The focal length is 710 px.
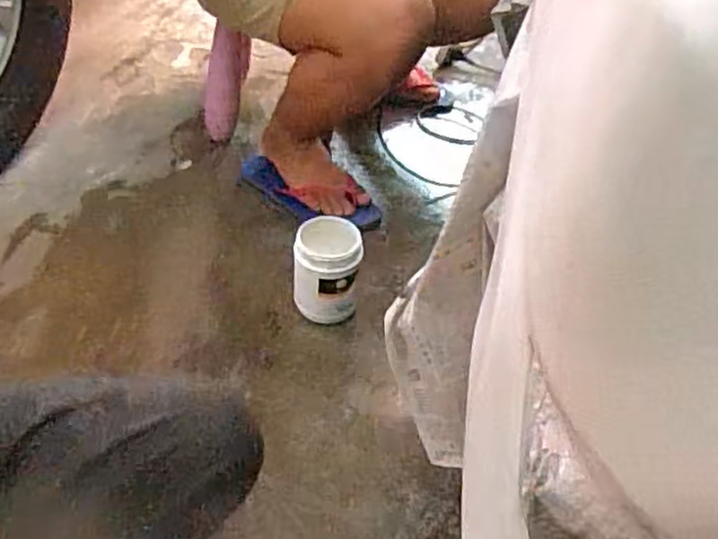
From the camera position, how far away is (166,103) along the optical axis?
1.599 m

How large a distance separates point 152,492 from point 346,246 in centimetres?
54.2

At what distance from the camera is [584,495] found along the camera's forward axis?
13.86 inches

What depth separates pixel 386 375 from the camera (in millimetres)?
1010

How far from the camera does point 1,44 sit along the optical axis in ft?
4.240

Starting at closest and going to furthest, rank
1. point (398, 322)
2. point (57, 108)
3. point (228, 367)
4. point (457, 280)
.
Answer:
1. point (457, 280)
2. point (398, 322)
3. point (228, 367)
4. point (57, 108)

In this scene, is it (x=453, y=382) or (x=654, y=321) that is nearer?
(x=654, y=321)

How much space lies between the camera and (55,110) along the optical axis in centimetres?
156.0

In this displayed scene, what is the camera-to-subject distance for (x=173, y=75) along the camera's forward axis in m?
1.703

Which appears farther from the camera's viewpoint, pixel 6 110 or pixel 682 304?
pixel 6 110

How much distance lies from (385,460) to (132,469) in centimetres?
44.5

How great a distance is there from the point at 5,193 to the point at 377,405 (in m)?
0.814

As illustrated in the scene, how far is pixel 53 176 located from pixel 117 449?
946mm

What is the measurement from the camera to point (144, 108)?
5.201 ft

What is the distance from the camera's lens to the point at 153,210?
1.320 m

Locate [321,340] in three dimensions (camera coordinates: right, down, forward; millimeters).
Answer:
(-57, 106, 1064)

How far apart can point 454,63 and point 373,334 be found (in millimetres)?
985

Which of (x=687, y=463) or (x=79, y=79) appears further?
(x=79, y=79)

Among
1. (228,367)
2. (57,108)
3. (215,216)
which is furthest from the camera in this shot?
(57,108)

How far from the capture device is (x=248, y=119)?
60.05 inches

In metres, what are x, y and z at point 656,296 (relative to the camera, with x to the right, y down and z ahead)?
(0.121, 0.011, 0.294)

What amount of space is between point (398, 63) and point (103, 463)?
2.332ft

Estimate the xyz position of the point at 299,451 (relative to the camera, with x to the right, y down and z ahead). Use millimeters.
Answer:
(-78, 236, 915)
